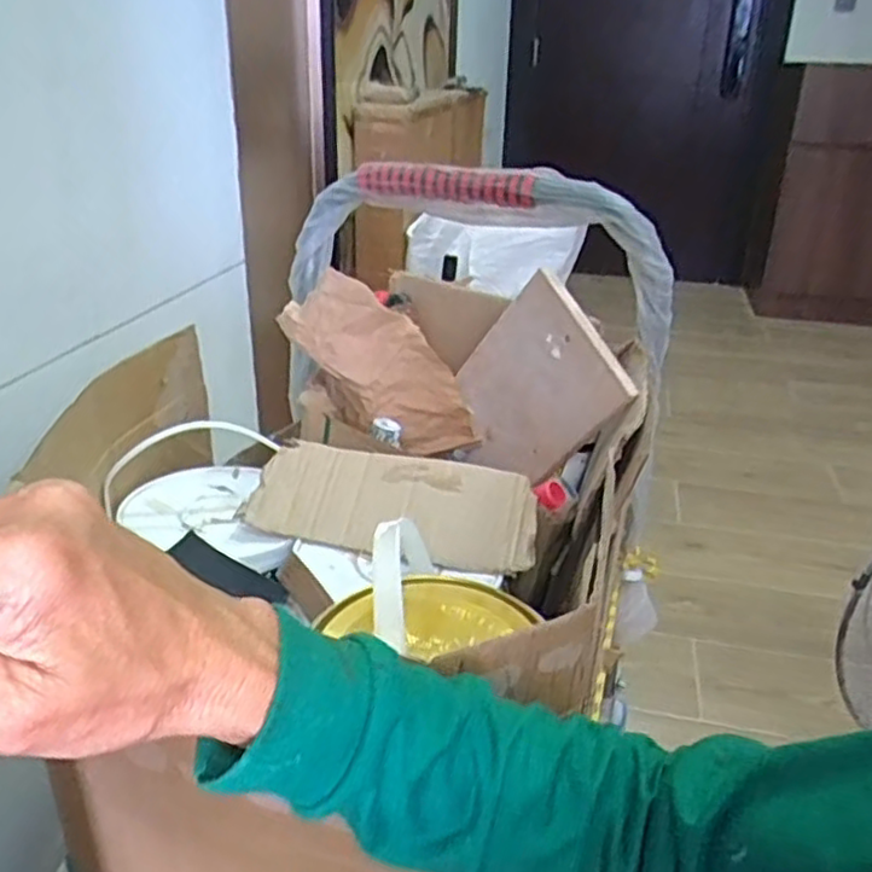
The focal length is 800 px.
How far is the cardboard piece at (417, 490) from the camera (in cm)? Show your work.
Edge pixels: (259, 481), (535, 530)
Actual size ≈ 23.7 cm
Size in pixels = √((535 − 259)² + (530 − 481)²) = 280 px
Depth = focal length × actual size ÷ size in pixels = 800 × 23.7 ÷ 280 = 67.7 cm
